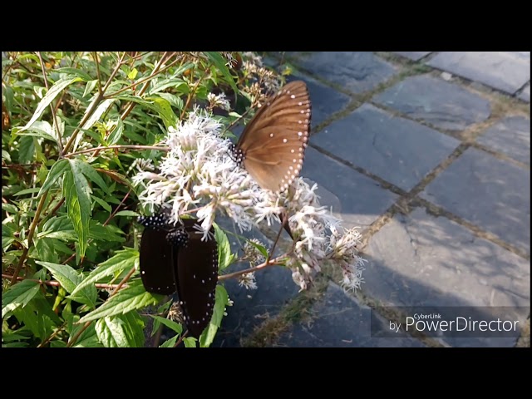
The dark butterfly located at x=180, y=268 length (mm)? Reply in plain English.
The length of the dark butterfly located at x=180, y=268 is about 46 mm.
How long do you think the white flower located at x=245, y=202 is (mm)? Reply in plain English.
At its longest, the white flower located at x=245, y=202 measures roughly 94 mm.
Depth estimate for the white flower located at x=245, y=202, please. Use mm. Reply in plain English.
The estimated depth of the white flower located at x=245, y=202 from the camera is 321 mm.
